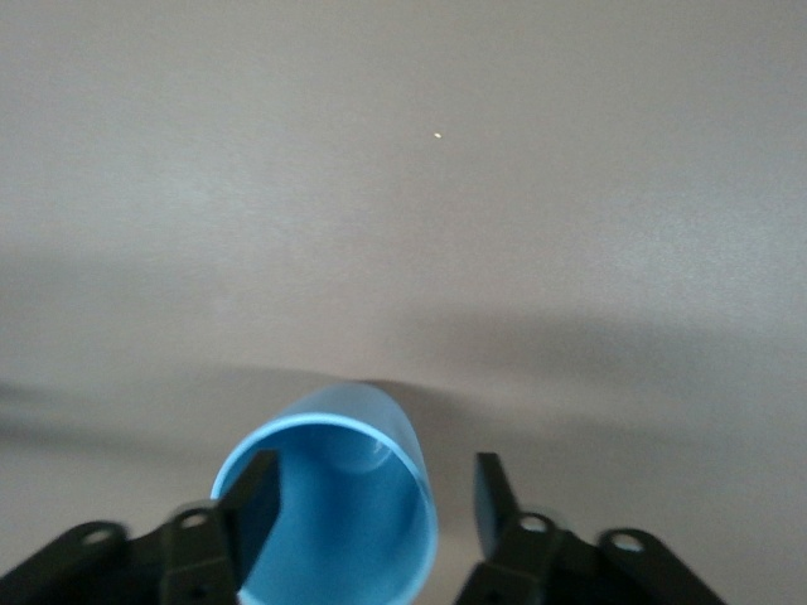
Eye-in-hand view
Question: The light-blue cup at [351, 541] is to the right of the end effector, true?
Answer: no

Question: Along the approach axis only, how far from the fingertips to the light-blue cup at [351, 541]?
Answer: 5.2 centimetres

